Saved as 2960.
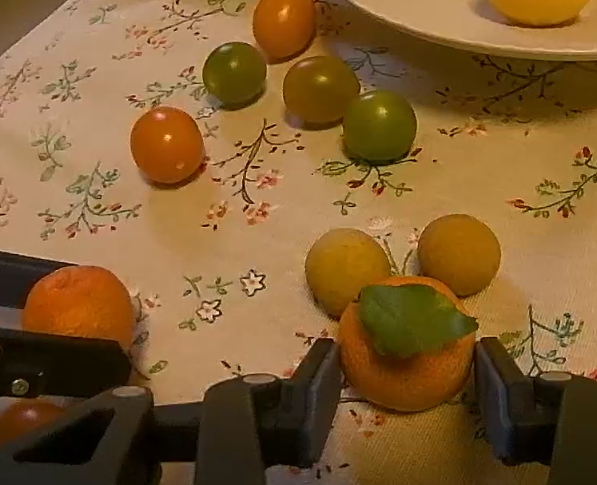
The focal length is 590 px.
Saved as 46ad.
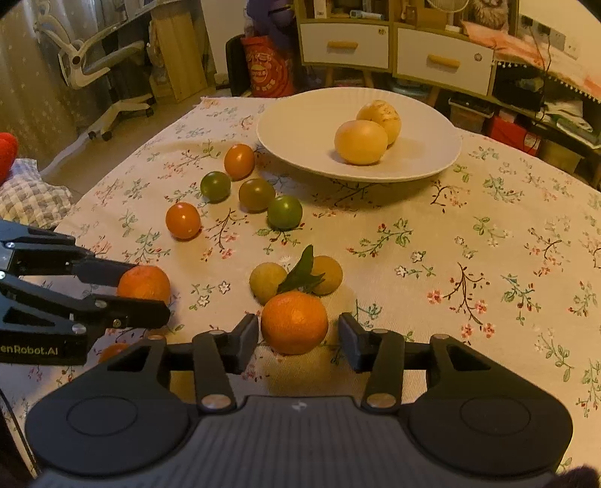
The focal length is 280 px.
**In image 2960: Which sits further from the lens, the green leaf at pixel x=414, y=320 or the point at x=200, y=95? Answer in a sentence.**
Of the point at x=200, y=95 and the green leaf at pixel x=414, y=320, the more distant from the viewpoint is the point at x=200, y=95.

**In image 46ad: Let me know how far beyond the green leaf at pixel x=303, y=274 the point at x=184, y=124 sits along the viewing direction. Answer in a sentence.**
The depth of the point at x=184, y=124 exceeds that of the green leaf at pixel x=303, y=274 by 8.6 inches.

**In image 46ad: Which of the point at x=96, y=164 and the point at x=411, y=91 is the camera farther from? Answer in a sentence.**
Of the point at x=96, y=164 and the point at x=411, y=91, the one sitting further away is the point at x=96, y=164.

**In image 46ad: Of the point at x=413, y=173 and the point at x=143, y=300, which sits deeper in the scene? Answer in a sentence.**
Between the point at x=413, y=173 and the point at x=143, y=300, the more distant from the lens is the point at x=413, y=173.

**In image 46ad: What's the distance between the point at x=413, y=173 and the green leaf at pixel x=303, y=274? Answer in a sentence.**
Going straight from the point at x=413, y=173 to the green leaf at pixel x=303, y=274 covers 4.9 inches.

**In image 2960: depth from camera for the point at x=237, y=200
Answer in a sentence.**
The range from the camera to the point at x=237, y=200 is 9.2 inches.

